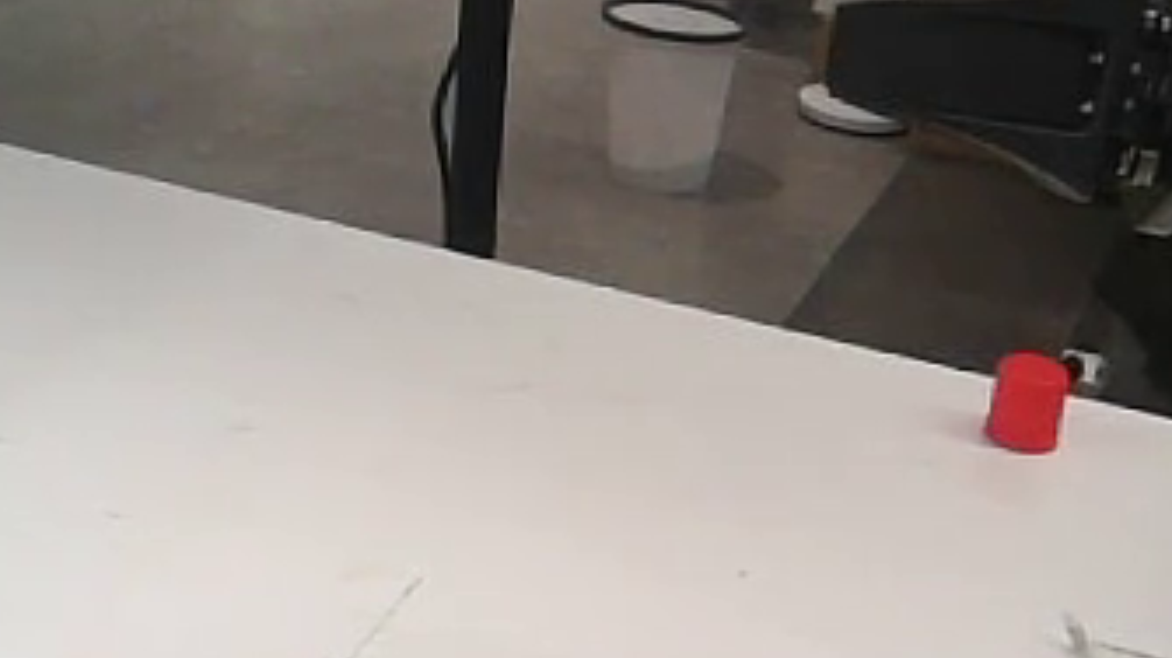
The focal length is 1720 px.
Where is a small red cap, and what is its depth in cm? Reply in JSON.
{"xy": [1033, 383], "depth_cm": 76.2}
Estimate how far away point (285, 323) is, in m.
0.793
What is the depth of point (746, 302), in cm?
280.1
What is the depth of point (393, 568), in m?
0.627
